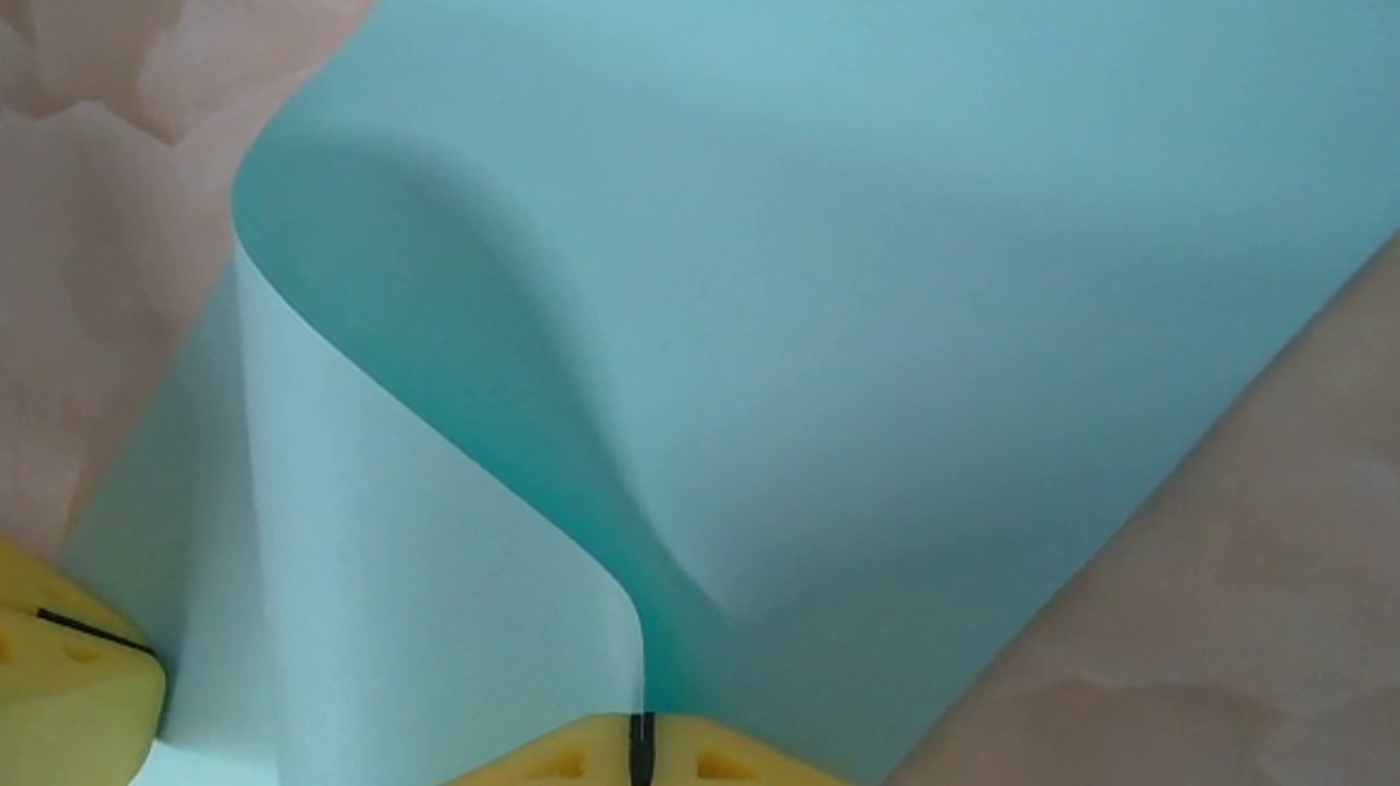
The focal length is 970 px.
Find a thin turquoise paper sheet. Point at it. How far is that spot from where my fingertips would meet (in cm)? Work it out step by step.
Where the fingertips would meet: pixel (645, 768), depth ≈ 9.3 cm
Thin turquoise paper sheet: pixel (794, 200), depth ≈ 9.4 cm
Ahead = object depth - fingertip depth = 9.4 - 9.3 = 0.1 cm
Right of the fingertips ≈ 1.4 cm
Down from the fingertips ≈ -5.5 cm
Distance = √(ahead² + right² + down²) = √(0.1² + 1.4² + (-5.5)²) = 5.7 cm
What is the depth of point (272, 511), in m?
0.12
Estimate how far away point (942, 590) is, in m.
0.09
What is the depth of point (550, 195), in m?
0.10
